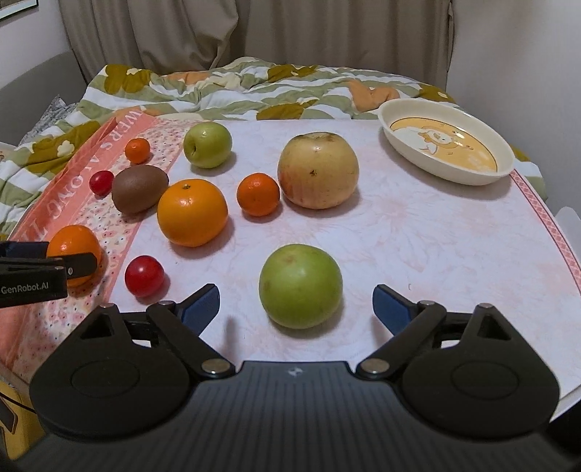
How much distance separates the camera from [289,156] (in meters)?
0.221

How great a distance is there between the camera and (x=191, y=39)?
3.571 ft

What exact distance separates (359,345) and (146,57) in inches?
62.33

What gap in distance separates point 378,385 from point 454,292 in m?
0.170

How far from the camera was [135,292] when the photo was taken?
17.3cm

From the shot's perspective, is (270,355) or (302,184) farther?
(302,184)

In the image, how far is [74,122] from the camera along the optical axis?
767mm

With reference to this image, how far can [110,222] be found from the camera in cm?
24.1

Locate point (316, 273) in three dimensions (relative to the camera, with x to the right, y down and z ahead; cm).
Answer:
(1.3, 2.8, 15.0)

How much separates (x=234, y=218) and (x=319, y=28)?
1.357m

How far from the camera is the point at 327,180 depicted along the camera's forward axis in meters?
0.214

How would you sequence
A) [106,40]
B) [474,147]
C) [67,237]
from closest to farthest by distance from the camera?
[67,237]
[474,147]
[106,40]

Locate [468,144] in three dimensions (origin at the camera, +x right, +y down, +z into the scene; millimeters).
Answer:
(258, -116, 328)

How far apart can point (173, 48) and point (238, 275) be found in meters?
1.414

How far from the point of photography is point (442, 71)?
3.672 feet

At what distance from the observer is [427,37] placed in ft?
3.540

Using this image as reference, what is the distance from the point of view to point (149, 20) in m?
0.943

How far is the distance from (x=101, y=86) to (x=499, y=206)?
4.381ft

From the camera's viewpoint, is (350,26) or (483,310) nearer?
(483,310)

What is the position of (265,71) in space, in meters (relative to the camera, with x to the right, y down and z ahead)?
(-0.122, -0.664, 1.053)

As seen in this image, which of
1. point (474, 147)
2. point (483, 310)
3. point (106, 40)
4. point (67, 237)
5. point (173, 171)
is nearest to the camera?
point (483, 310)

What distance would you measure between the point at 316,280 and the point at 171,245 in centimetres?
13.9

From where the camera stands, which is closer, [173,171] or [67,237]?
[67,237]
